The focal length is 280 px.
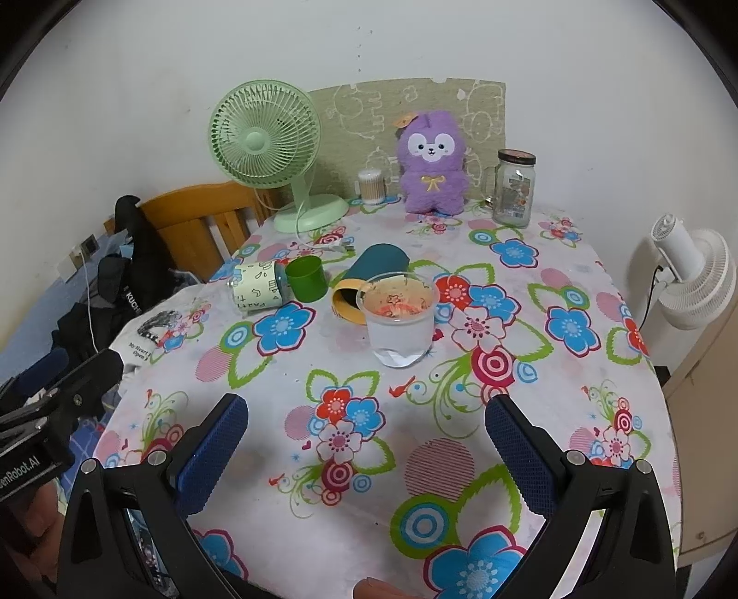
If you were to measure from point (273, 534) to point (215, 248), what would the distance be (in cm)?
89.8

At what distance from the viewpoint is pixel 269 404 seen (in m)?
0.272

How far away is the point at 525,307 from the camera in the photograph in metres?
0.320

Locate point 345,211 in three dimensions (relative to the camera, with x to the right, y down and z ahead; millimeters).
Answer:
(-47, -228, 590)

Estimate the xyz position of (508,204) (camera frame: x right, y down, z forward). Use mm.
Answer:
(255, -201, 441)

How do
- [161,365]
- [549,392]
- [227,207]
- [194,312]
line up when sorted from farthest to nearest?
1. [227,207]
2. [194,312]
3. [161,365]
4. [549,392]

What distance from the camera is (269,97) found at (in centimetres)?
34.4

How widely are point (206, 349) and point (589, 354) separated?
48.5cm

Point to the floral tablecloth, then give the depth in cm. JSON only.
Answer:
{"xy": [577, 286], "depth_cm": 33.3}

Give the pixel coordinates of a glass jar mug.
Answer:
[513, 189]

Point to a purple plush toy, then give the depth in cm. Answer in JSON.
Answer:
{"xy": [431, 166], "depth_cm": 47.2}

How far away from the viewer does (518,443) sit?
7.9cm

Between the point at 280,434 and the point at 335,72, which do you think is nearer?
the point at 280,434

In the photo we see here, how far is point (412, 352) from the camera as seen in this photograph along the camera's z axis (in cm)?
26.5

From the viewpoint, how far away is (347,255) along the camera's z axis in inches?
18.01

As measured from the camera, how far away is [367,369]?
11.45 inches

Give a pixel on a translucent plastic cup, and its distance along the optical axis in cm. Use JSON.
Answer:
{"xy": [400, 323], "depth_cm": 23.6}

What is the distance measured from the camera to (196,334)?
37.1 cm

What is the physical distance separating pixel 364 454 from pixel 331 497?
4.8cm

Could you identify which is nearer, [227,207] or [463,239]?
[463,239]

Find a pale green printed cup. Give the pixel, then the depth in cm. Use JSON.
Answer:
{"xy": [256, 290], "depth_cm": 34.5}

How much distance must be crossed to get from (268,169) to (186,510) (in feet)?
1.657

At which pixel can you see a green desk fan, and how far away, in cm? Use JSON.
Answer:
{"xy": [272, 152], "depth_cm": 40.6}
